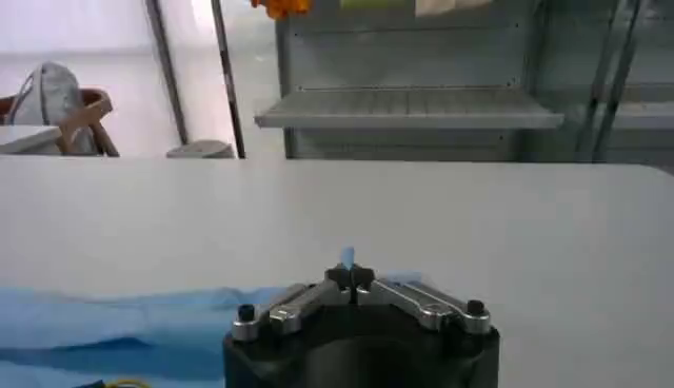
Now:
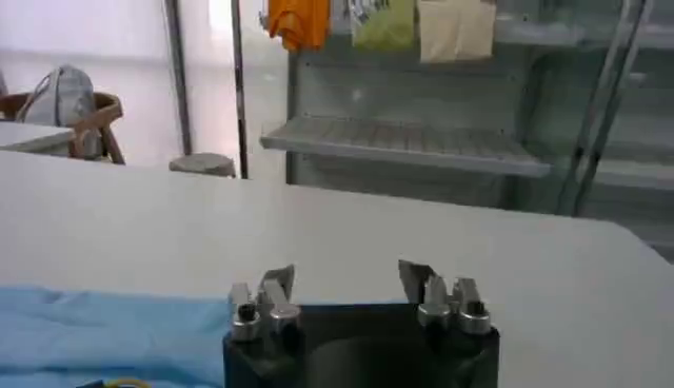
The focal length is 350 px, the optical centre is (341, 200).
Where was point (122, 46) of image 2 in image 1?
[103, 38]
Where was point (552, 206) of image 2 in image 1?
[568, 158]
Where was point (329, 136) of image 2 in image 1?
[326, 108]
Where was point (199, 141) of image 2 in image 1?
[194, 129]
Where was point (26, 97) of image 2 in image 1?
[12, 100]
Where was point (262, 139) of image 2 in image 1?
[257, 118]
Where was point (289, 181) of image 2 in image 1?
[289, 157]
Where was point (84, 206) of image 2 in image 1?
[70, 203]
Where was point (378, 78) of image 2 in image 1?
[372, 41]
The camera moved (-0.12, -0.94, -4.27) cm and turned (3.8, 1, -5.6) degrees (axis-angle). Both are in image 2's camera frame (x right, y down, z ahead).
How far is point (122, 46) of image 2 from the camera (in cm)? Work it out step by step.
Match in image 1: (103, 38)
Lens distortion: small
Corrected for the turn = (103, 38) rotated by (-3.8, -1, 5.6) degrees = (117, 42)
Shift in x = 117 − 122 = -5 px, too small to triangulate
Estimated depth ≈ 181.0 cm
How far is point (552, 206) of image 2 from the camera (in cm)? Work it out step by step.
Match in image 1: (568, 158)
Lens distortion: small
Corrected for the turn = (568, 158) rotated by (-3.8, -1, 5.6) degrees = (560, 203)
Shift in x = 560 − 552 = 8 px, too small to triangulate
Estimated depth ≈ 100.1 cm
